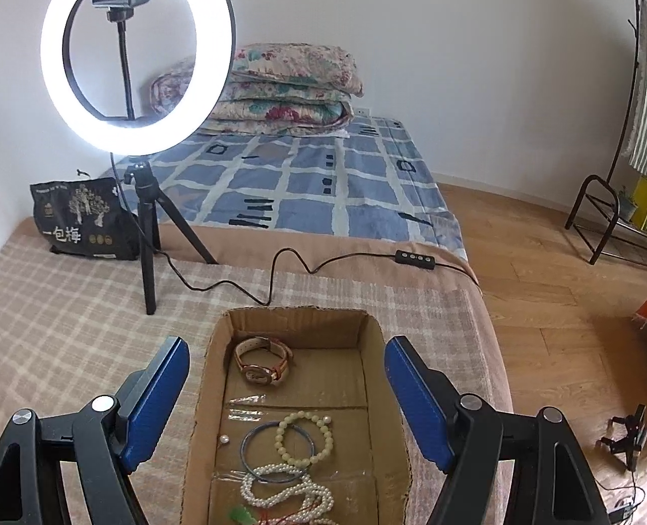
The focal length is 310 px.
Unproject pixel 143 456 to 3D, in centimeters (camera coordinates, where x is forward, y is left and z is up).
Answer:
(6.3, 4.8, -5.5)

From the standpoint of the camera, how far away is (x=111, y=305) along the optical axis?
37.3 cm

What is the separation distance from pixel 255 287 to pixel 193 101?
10.42 inches

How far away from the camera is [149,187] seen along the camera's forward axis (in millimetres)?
336

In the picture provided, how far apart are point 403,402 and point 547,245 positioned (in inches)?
60.77

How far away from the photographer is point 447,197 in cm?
143.1

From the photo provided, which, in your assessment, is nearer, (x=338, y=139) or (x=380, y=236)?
(x=380, y=236)

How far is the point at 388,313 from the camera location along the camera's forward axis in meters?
0.412

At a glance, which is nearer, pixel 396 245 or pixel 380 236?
pixel 396 245

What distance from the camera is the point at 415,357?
101mm

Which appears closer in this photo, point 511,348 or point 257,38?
point 511,348

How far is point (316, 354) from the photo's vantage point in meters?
0.352

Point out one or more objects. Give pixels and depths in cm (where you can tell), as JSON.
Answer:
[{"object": "loose pearl", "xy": [222, 438], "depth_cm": 25.8}, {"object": "folded quilt", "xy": [287, 84], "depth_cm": 88.2}, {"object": "cardboard box", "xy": [387, 421], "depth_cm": 25.8}, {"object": "green pendant", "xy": [245, 517], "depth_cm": 19.5}, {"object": "checked blanket", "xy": [41, 326], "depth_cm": 31.3}, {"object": "pearl strands", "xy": [325, 500]}]

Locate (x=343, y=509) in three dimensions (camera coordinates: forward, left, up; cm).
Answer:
(21.5, -2.6, -22.3)

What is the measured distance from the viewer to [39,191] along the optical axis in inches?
14.66

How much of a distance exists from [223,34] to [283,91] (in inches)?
31.10

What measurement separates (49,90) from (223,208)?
42.9 centimetres

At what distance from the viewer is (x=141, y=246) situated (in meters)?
0.355
